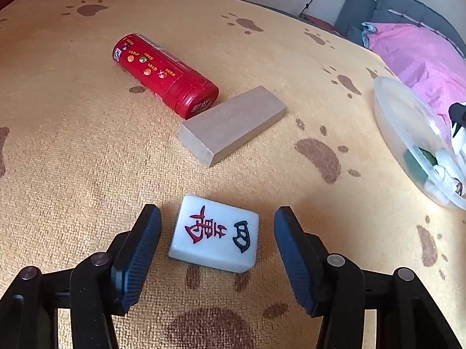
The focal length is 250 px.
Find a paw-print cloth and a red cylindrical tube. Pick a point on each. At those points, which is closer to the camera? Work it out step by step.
Paw-print cloth: pixel (29, 150), depth ~ 12.4 cm
Red cylindrical tube: pixel (177, 85), depth ~ 16.0 cm
Comparison: 12.4 < 16.0
Closer: paw-print cloth
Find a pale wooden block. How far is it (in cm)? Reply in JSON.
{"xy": [214, 133], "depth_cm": 15.5}
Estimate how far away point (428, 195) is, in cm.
20.2
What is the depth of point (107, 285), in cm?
6.6
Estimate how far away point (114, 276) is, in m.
0.068
